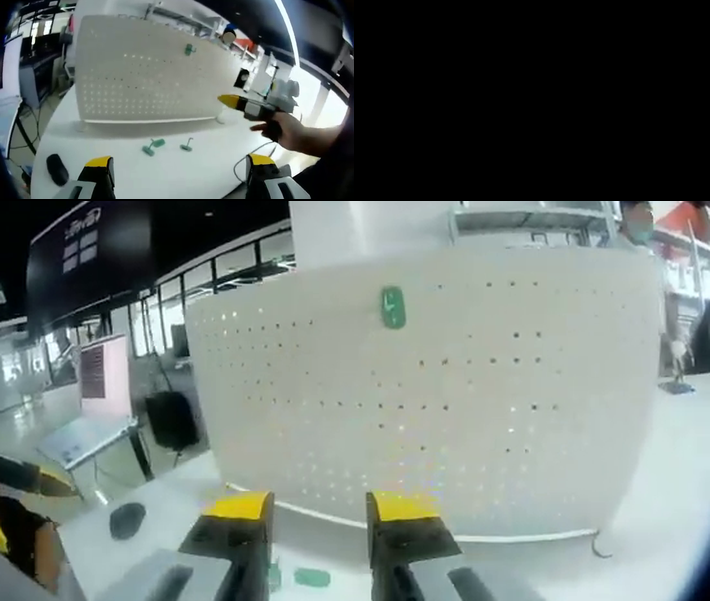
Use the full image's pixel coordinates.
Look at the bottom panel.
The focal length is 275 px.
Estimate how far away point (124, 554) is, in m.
0.277
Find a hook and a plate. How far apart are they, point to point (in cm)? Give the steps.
Hook: pixel (391, 306), depth ≈ 27.7 cm
Plate: pixel (467, 408), depth ≈ 25.7 cm
Offset in the image plane ≈ 13.5 cm
Depth offset = 27.7 − 25.7 = 2.0 cm
Distance = √(offset in the image plane² + depth offset²) = √(13.5² + 2.0²) = 13.6 cm
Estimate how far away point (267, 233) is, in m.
3.719
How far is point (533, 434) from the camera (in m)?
0.221
